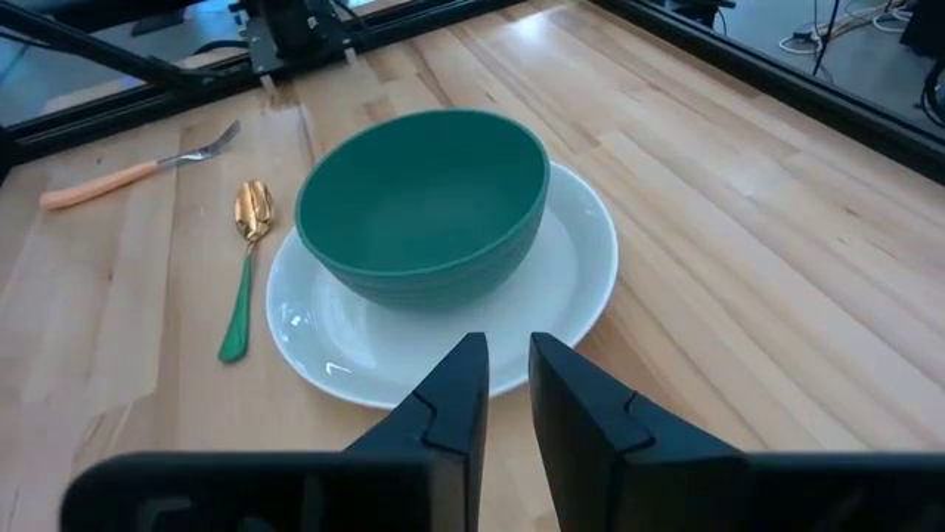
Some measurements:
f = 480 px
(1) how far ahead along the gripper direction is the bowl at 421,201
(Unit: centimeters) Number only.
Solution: 24.7
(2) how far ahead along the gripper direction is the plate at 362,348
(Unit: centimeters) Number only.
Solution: 16.2
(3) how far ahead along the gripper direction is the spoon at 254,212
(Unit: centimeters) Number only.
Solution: 28.8
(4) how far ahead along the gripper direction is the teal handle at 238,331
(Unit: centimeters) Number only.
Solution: 19.2
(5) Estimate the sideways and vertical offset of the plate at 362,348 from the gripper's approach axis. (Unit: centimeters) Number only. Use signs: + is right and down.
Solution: -7.7, 9.4
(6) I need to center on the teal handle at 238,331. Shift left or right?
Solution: left
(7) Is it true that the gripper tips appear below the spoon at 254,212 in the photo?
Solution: yes
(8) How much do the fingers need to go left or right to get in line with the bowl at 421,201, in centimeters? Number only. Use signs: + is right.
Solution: -4.7
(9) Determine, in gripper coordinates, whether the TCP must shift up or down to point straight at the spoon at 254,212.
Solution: down
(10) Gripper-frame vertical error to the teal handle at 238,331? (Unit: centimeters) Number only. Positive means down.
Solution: 9.9
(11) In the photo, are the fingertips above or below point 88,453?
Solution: above
